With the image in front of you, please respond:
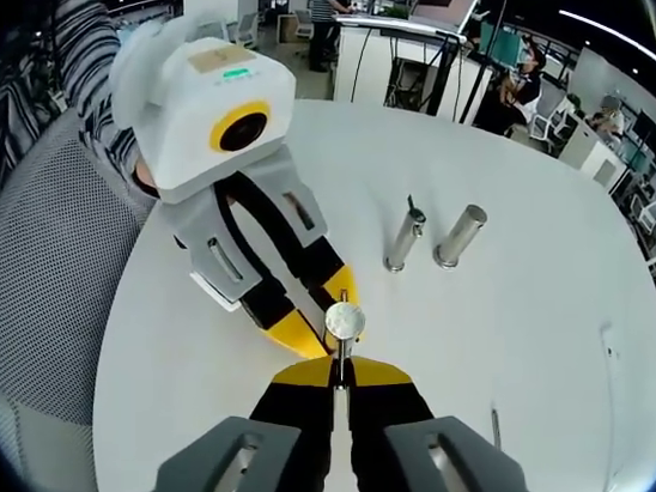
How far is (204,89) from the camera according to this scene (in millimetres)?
65

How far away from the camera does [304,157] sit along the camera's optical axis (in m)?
0.294

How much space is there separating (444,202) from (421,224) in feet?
0.437

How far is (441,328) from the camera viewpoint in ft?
0.596

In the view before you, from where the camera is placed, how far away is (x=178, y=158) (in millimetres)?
82

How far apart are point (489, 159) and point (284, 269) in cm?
38.1

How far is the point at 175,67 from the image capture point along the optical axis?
64 mm

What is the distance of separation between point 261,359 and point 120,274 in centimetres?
18.5

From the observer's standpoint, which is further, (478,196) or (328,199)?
(478,196)

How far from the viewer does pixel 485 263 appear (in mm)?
223

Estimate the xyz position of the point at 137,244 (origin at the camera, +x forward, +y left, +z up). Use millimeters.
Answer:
(203, 193, 1)

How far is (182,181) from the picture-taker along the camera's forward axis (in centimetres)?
9.5

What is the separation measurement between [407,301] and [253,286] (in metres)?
0.127

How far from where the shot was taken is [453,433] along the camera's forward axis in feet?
0.151

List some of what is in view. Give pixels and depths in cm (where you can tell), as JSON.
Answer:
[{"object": "cotter pin", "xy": [342, 346], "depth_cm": 11.9}, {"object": "grey mesh chair", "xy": [31, 314]}]

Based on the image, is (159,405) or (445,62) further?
(445,62)

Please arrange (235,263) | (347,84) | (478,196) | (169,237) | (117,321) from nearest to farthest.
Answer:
(235,263), (117,321), (169,237), (478,196), (347,84)

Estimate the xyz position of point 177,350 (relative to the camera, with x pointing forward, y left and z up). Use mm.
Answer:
(154, 113, -78)
